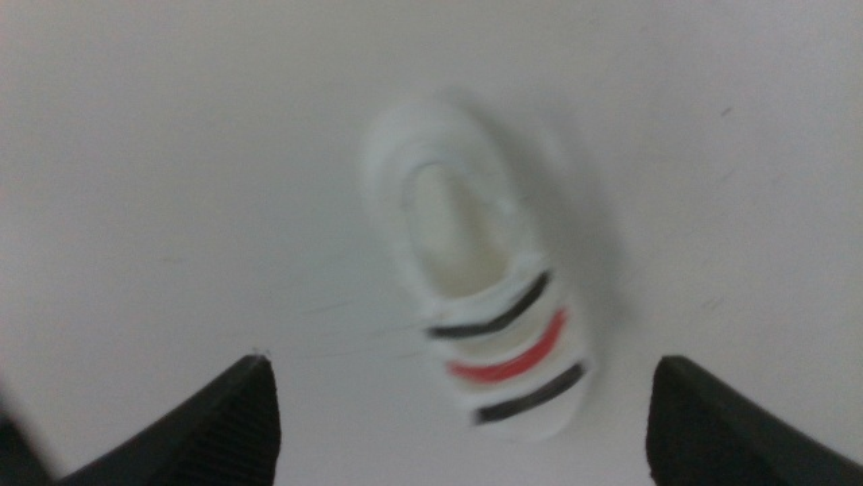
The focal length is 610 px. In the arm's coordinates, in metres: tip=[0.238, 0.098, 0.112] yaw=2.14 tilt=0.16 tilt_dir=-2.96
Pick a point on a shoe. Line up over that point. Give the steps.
Shoe: pixel (514, 365)
Where the gripper would land: (432, 266)
Gap right in the picture ≈ 0.027 m
Gap up in the picture ≈ -0.029 m
Picture right, in the arm's axes = (cos(yaw), sin(yaw)) = (cos(2.14), sin(2.14)) = (-0.539, 0.842)
Picture up, in the arm's axes = (-sin(yaw), cos(yaw)) = (-0.842, -0.539)
Move = gap right * picture right + gap up * picture up = 0.027 * (-0.539, 0.842) + (-0.029) * (-0.842, -0.539) = (0.010, 0.038) m
Target = tip + move = (0.238, 0.098) + (0.010, 0.038) = (0.248, 0.136) m
Length of the move = sqrt(0.010^2 + 0.038^2) = 0.039 m
Lined up already (within 0.02 m)? 0.039 >= 0.02, so no
